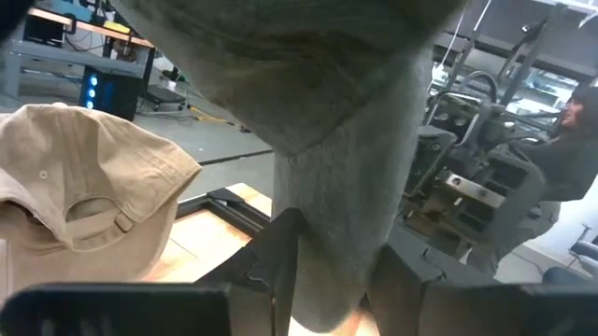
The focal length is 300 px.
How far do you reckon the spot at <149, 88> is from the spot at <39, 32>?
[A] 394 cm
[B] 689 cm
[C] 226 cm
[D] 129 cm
D

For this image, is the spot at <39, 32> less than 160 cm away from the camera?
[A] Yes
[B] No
B

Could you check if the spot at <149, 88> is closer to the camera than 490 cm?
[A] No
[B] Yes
B

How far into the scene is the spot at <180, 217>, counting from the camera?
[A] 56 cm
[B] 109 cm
A

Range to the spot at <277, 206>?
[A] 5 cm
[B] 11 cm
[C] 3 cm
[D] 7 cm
B

